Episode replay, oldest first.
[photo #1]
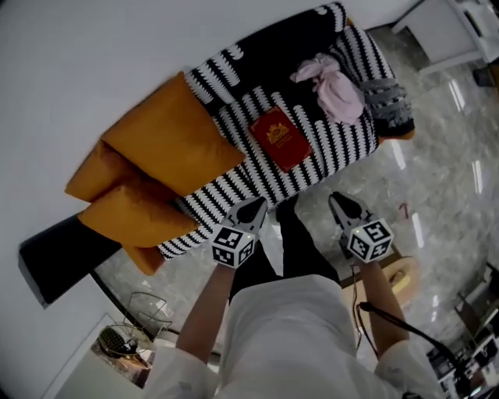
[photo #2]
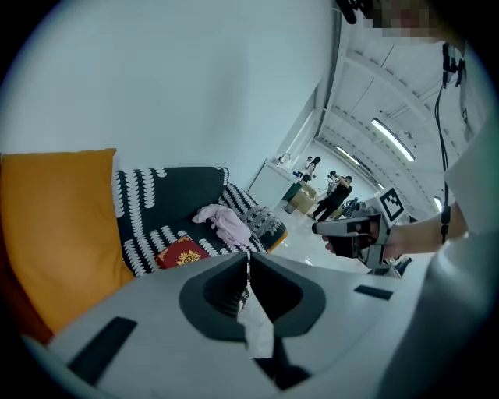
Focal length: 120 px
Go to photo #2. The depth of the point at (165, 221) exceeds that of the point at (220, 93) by 86 mm.
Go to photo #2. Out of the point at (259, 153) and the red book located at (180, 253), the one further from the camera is the point at (259, 153).
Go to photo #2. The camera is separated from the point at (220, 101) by 478 mm.
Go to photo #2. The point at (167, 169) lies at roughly 473 mm from the camera.
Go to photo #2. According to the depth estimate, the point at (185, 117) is 409 mm from the camera.
